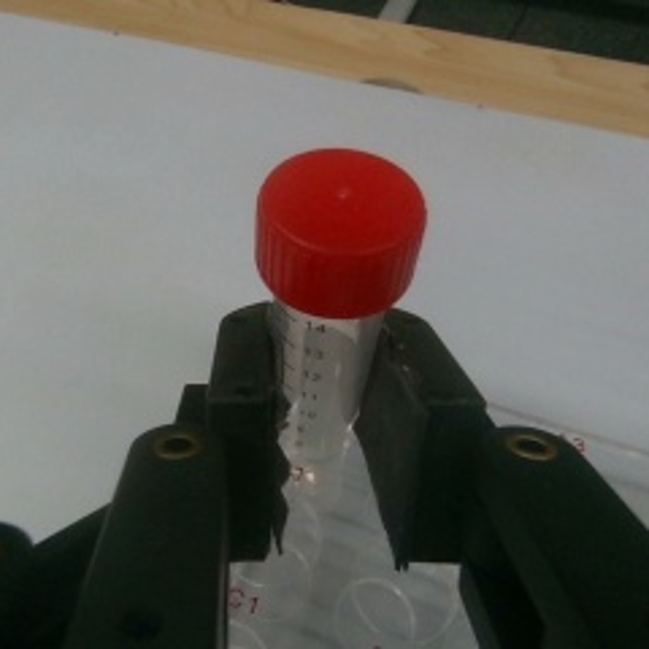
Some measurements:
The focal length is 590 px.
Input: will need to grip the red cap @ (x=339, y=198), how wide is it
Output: 1.8 centimeters
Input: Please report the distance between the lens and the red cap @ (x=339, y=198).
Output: 6.6 centimeters
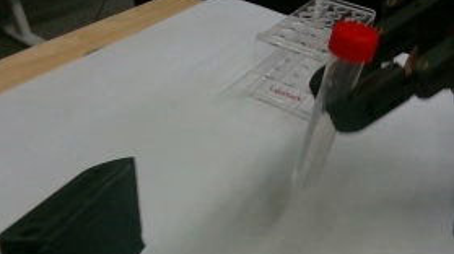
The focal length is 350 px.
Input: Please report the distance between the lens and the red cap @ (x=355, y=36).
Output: 15.2 centimeters
